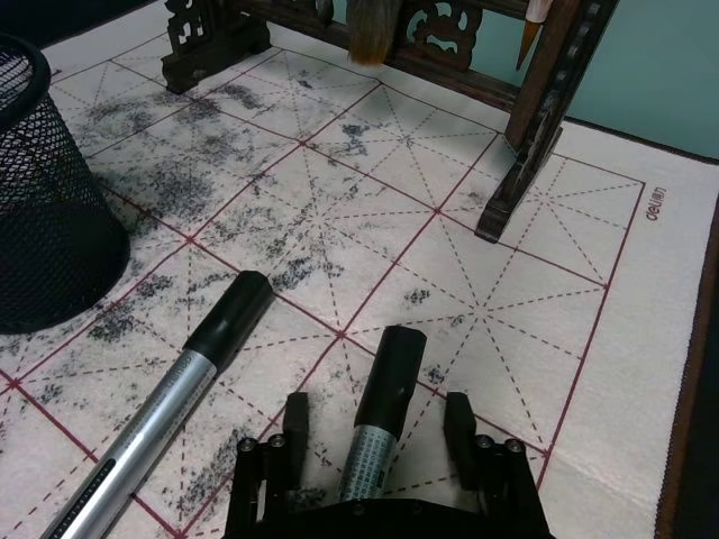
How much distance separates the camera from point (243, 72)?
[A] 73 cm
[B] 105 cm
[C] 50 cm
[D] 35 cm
D
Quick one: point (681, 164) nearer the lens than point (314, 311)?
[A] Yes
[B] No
B
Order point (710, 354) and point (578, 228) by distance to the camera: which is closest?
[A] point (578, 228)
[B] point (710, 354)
B
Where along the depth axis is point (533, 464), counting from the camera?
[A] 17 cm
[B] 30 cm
A
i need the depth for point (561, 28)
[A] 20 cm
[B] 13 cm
A
